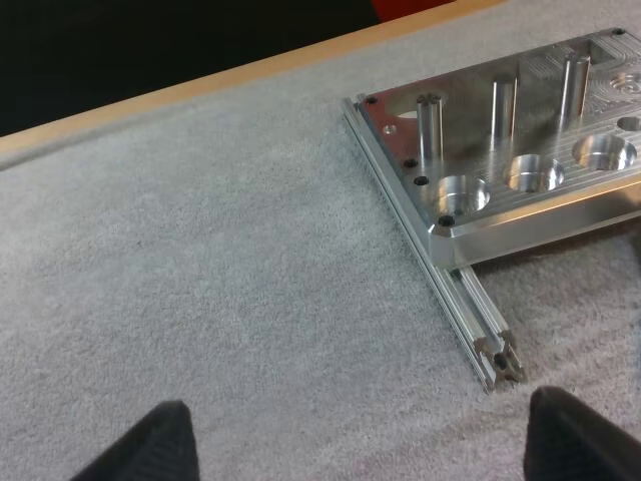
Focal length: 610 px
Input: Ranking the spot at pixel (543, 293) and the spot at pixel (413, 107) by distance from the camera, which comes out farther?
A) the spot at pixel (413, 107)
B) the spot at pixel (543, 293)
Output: A
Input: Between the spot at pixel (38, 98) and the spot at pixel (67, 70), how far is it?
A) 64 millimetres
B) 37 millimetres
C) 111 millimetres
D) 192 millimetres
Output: A
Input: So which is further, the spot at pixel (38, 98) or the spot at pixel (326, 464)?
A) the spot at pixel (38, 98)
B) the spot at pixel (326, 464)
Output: A
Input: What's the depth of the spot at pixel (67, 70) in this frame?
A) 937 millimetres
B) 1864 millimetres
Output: A
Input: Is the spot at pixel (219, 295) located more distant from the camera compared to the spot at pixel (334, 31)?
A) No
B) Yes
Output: A
